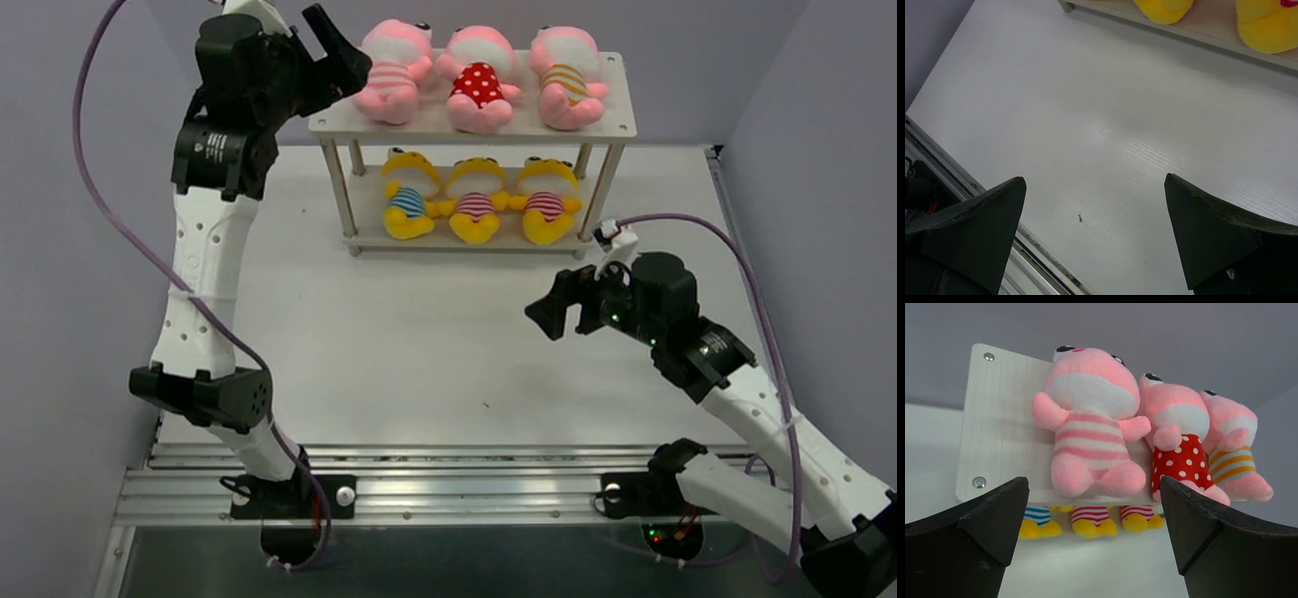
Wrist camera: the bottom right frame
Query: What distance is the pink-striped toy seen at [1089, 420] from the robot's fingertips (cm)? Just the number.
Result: 10.6
